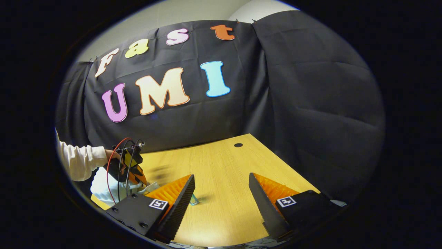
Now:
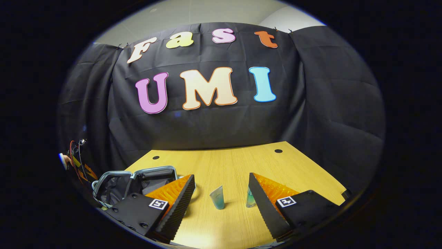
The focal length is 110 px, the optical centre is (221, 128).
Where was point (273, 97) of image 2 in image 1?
[227, 90]
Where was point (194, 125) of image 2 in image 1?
[153, 128]
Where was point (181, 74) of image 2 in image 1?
[137, 82]
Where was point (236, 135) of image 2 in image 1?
[194, 133]
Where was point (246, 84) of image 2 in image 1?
[198, 81]
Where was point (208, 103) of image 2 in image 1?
[161, 106]
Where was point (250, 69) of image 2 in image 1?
[202, 65]
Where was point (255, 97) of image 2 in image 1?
[208, 93]
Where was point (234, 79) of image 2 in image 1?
[185, 78]
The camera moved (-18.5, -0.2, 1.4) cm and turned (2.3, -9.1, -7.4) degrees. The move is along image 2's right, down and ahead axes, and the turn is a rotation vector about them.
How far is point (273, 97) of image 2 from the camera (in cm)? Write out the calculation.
In image 1: (227, 90)
Lens distortion: too large to triangulate
Depth ≈ 73.4 cm
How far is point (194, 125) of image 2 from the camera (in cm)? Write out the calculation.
In image 1: (153, 128)
Lens distortion: too large to triangulate
Depth ≈ 74.4 cm
